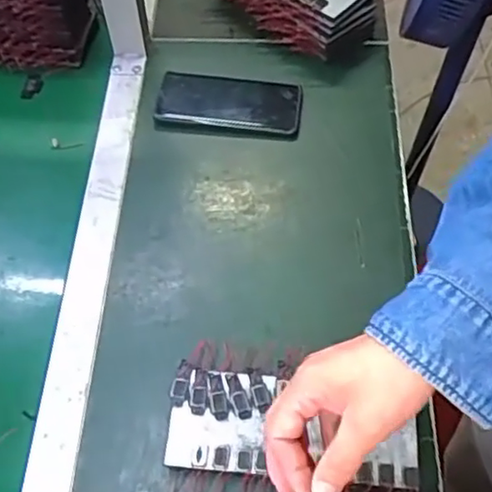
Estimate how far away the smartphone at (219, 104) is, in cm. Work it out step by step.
Opposite edges: (156, 98), (301, 113)
Actual span across the view ≈ 16.8 cm
Apparent span = √((301 − 156)² + (113 − 98)²) = 146 px
Focal length ≈ 630 px
Depth = focal length × actual span ÷ apparent span = 630 × 16.8 ÷ 146 = 72.5 cm
